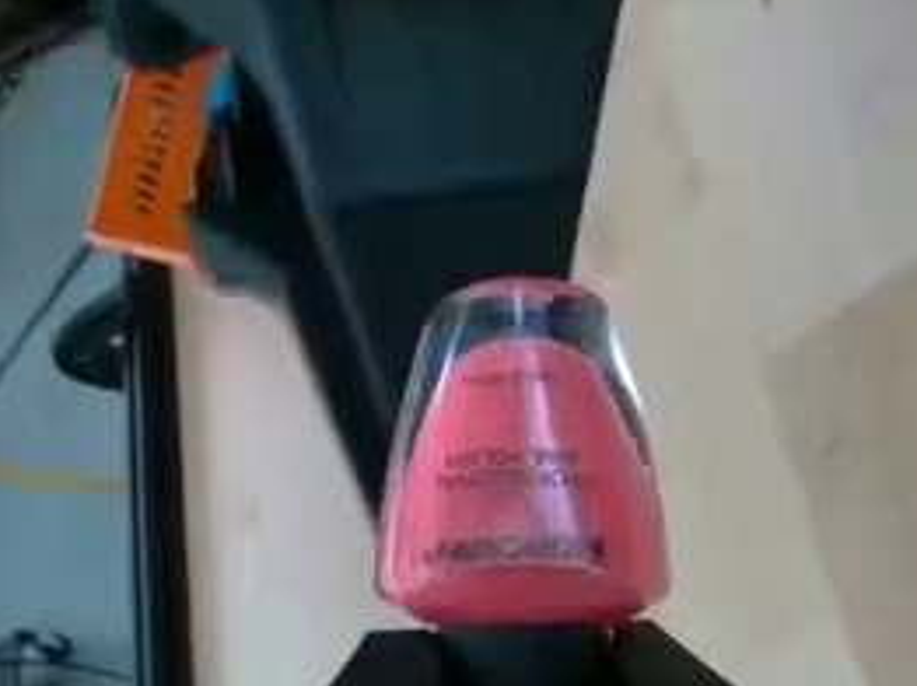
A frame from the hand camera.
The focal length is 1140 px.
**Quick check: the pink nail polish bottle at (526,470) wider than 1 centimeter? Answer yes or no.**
yes

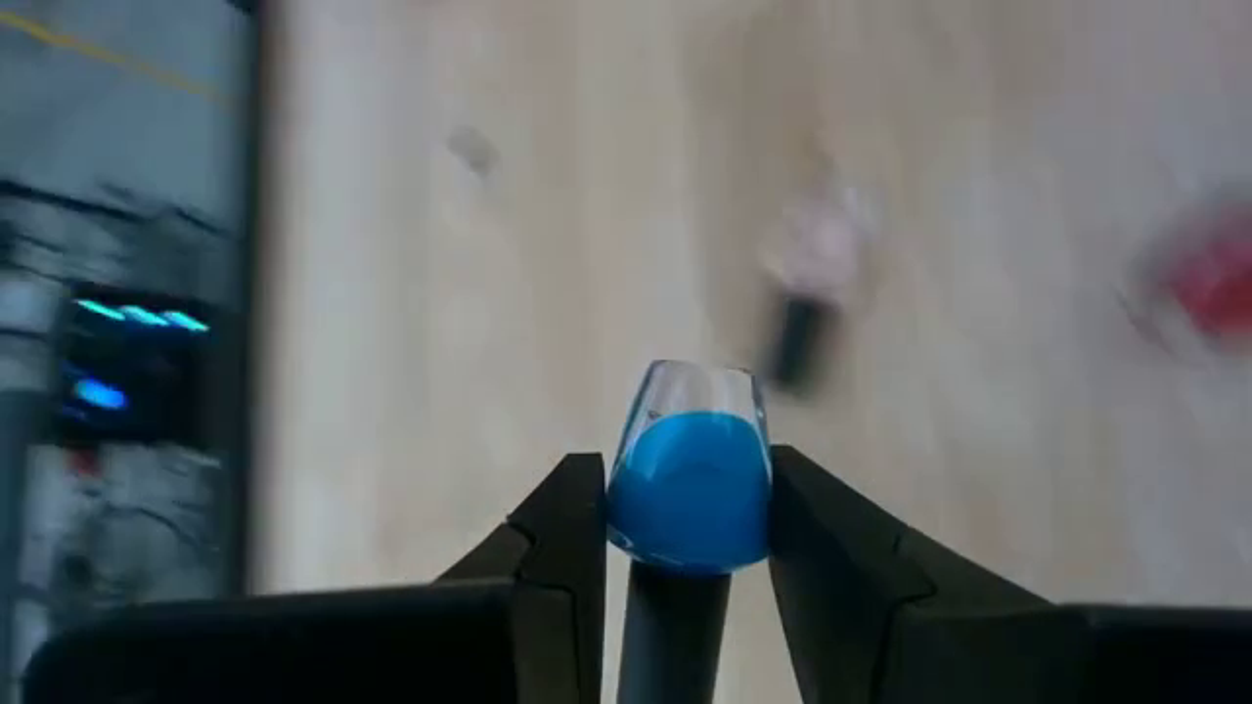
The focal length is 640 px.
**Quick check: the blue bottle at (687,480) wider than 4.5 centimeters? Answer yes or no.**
no

